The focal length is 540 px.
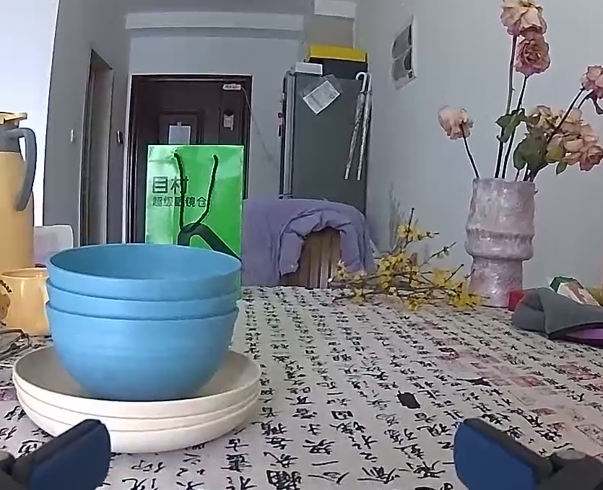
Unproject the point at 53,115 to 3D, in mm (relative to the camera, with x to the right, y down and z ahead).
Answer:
(-1469, -804, 2935)

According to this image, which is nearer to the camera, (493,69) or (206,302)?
(206,302)

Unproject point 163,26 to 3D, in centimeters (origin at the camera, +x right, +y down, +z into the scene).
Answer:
(-124.6, -203.8, 458.9)

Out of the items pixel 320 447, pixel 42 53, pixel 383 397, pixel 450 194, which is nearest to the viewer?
pixel 320 447

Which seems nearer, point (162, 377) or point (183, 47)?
point (162, 377)

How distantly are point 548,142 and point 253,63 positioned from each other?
4473mm

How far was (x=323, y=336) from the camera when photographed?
2.264 ft

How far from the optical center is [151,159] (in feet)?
2.950

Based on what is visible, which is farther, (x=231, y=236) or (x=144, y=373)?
(x=231, y=236)

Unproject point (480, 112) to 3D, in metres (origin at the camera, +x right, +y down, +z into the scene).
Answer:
(0.645, -0.484, 1.842)

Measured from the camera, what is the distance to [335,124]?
3467 mm

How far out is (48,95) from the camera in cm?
278.0

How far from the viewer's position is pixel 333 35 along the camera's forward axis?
4.038m

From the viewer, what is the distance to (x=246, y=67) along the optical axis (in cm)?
500.4

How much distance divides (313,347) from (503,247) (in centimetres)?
47.9

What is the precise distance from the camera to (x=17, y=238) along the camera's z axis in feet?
2.421

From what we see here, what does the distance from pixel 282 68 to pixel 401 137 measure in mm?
2602

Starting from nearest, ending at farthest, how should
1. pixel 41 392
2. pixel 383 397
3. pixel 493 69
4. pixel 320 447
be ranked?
pixel 41 392 < pixel 320 447 < pixel 383 397 < pixel 493 69

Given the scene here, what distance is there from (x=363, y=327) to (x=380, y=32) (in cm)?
287.2

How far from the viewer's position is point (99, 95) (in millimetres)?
4145

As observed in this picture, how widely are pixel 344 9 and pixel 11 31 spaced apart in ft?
8.128

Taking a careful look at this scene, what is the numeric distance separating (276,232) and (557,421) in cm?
124.1

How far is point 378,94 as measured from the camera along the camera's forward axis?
10.651ft
